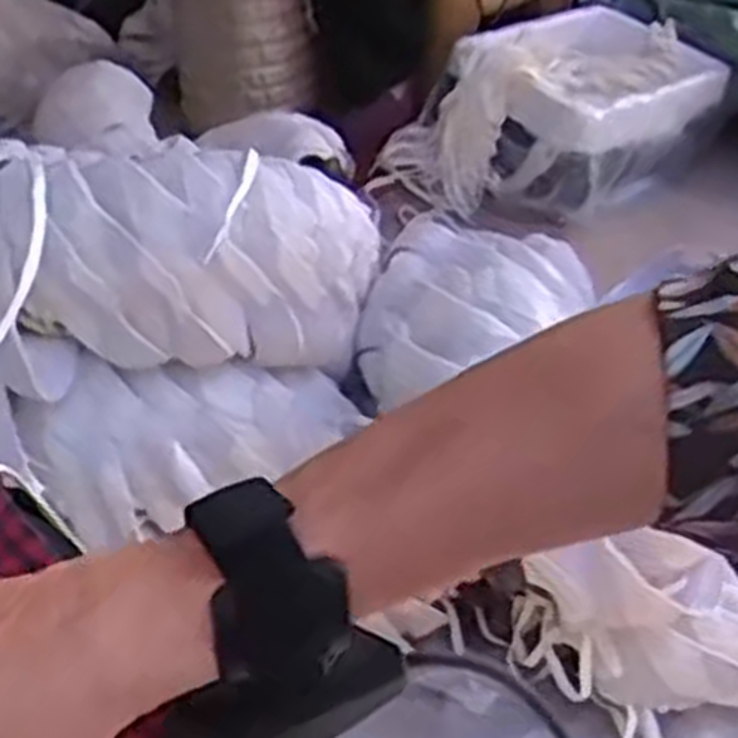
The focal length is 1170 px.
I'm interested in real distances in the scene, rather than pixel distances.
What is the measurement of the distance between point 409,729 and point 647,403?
68.0 cm

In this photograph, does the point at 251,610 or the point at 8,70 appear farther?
the point at 8,70

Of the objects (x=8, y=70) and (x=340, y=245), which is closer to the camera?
(x=340, y=245)

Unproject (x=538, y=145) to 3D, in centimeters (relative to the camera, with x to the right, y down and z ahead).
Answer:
(22.2, -29.4, 156.4)

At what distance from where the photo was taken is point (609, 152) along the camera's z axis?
5.173 ft

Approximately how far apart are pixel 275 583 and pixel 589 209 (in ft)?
4.367

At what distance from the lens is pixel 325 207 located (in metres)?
0.902

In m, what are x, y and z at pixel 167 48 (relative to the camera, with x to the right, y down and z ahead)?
(-0.317, -0.504, 1.835)

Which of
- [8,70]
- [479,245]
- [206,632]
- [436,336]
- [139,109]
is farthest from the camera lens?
[8,70]

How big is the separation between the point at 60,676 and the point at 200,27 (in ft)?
4.801

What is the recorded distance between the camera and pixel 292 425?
885 mm

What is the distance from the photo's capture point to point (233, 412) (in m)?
0.859

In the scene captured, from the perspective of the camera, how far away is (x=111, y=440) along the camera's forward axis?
0.820 meters

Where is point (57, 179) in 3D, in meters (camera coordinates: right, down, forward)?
(-0.222, -0.135, 0.824)

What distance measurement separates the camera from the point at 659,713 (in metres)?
0.933

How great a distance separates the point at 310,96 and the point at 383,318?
32.53 inches

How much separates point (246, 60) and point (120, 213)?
86.8 cm

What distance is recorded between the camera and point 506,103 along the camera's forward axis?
1536 millimetres

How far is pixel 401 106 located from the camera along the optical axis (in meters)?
1.758

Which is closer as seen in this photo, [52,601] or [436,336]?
[52,601]

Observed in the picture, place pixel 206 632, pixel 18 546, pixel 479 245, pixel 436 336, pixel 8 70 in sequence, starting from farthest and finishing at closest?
pixel 8 70, pixel 479 245, pixel 436 336, pixel 18 546, pixel 206 632

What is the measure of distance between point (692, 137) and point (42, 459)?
45.84 inches

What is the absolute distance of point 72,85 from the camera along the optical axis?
1.410 metres
